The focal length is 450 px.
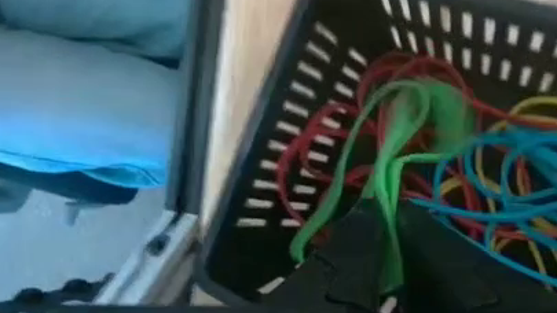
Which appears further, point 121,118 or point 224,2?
point 121,118

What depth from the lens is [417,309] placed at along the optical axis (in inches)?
3.15

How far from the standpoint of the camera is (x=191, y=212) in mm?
218

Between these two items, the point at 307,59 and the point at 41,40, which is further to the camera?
the point at 41,40

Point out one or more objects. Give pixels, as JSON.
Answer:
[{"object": "green band", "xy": [403, 143]}]

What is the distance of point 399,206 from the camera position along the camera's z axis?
0.322 ft

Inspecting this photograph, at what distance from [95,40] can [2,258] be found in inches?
36.42

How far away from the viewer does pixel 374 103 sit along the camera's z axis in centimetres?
16.2

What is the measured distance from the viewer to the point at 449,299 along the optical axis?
0.06 m

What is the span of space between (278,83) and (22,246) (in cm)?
131.7

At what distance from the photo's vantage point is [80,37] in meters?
0.62

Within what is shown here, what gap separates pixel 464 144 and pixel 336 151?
1.89 inches

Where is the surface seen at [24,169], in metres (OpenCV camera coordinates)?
(-0.337, 0.016, 0.654)

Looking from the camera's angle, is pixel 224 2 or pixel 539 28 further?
pixel 224 2

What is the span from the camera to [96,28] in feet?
1.98

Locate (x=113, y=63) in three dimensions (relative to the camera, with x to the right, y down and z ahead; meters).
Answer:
(-0.198, -0.114, 0.574)

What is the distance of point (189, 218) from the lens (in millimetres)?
216

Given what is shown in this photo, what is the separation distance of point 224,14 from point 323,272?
17.5cm
